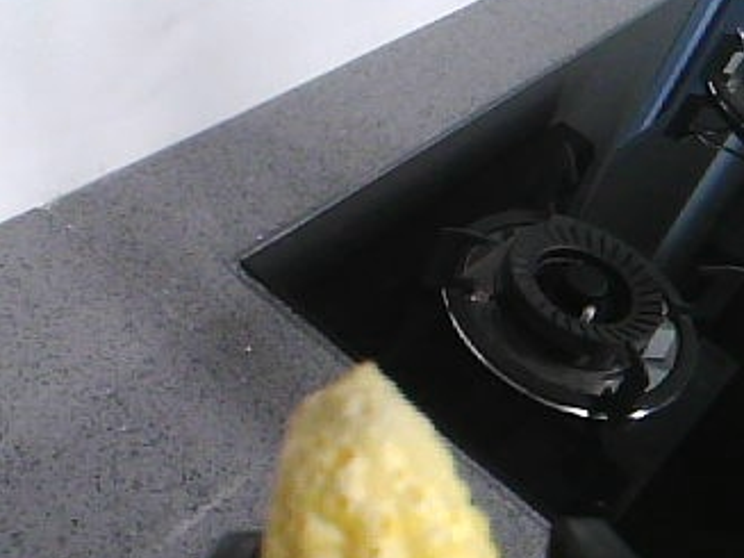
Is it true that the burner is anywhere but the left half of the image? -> yes
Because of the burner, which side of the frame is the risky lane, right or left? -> right
